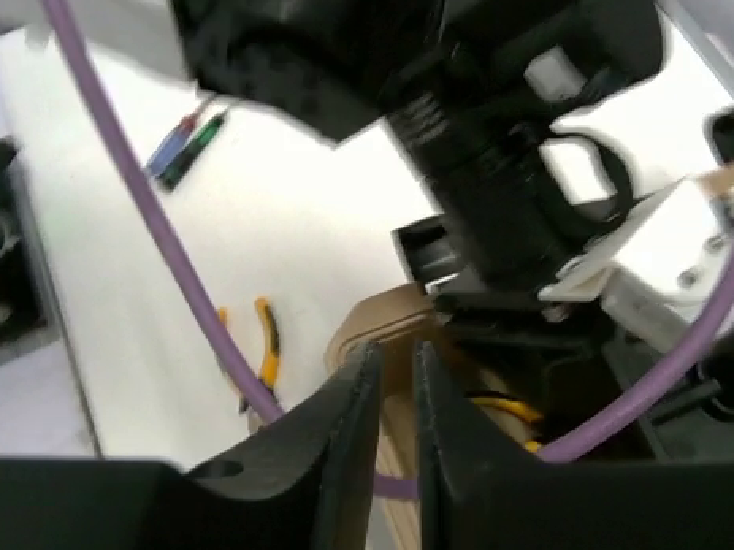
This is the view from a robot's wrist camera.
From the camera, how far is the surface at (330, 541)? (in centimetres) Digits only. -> 7.7
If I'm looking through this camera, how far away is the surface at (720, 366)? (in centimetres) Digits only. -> 37.0
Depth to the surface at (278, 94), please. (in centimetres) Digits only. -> 23.5
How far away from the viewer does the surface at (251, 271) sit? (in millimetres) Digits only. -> 598
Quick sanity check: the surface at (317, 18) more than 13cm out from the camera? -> yes
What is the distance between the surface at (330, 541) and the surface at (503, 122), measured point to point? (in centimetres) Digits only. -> 20.2
